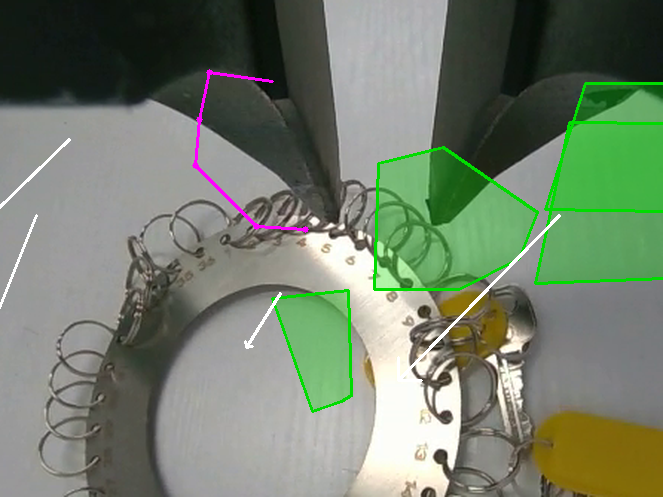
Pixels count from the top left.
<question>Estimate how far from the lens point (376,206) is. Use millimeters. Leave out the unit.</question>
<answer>211</answer>
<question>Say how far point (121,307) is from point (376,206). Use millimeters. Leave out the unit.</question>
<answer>110</answer>
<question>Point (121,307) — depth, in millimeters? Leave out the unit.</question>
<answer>237</answer>
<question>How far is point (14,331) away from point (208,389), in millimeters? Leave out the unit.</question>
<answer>102</answer>
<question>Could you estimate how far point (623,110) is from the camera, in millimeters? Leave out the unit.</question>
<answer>189</answer>
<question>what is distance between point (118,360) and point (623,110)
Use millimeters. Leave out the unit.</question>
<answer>201</answer>
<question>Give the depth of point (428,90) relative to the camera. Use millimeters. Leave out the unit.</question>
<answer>222</answer>
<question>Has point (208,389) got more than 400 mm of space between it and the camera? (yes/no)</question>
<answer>No.</answer>
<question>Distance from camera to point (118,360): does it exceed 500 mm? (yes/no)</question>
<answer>No.</answer>
